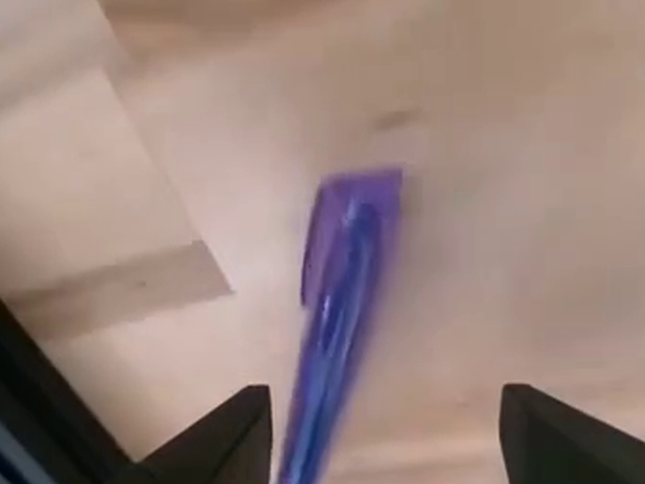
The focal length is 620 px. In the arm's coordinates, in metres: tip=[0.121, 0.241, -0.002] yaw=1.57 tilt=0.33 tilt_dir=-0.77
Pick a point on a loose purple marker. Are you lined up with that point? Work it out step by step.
Loose purple marker: at (336, 327)
Where the gripper would land: (405, 362)
Offset right in the picture ~ -0.012 m
Offset up in the picture ~ 0.011 m
Picture right, in the arm's axes = (cos(yaw), sin(yaw)) = (cos(1.57), sin(1.57)) = (0.001, 1.000)
Picture up, in the arm's axes = (-sin(yaw), cos(yaw)) = (-1.000, 0.001)
Move = offset right * picture right + offset up * picture up = -0.012 * (0.001, 1.000) + 0.011 * (-1.000, 0.001) = (-0.011, -0.012) m
New position = tip + move = (0.121, 0.241) + (-0.011, -0.012) = (0.110, 0.229) m
Distance to move = sqrt((-0.011)**2 + (-0.012)**2) = 0.016 m
Lined up (within 0.02 m)? 0.016 < 0.02, so yes
